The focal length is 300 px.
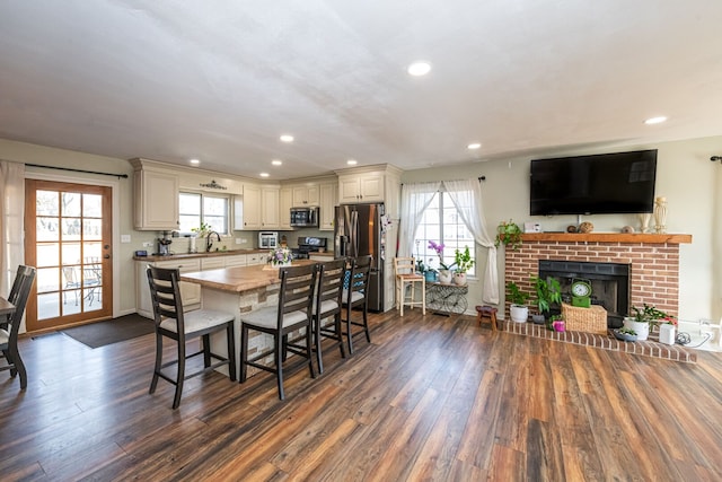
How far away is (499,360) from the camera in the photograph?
3.08m

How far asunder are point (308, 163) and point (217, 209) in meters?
2.46

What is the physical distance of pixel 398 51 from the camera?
1.75 m

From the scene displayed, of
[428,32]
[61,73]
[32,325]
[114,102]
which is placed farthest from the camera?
[32,325]

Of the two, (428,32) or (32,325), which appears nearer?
(428,32)

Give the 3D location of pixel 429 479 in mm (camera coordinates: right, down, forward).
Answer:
(367, 1280, 1610)

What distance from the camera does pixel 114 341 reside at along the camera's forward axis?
11.5ft

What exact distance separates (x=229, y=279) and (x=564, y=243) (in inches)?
164

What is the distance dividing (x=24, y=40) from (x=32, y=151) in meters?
3.07

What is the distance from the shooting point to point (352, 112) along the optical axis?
2.67 metres

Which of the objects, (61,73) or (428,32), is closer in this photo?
(428,32)

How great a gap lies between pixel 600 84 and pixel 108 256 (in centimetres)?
606

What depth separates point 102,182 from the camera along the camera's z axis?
431 cm

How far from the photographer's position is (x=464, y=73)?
2002 mm

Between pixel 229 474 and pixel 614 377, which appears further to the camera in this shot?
pixel 614 377

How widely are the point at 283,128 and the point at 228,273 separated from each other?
157cm

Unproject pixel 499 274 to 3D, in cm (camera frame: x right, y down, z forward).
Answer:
(209, 51, 453)

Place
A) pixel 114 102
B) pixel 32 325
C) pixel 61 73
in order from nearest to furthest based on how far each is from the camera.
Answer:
pixel 61 73, pixel 114 102, pixel 32 325

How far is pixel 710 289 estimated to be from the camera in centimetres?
347

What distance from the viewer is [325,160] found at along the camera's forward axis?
14.8 feet

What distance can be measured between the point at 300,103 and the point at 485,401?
9.23ft

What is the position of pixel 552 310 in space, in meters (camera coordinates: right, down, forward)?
(2.64, 0.97, 4.14)

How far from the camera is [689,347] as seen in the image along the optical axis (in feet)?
11.2
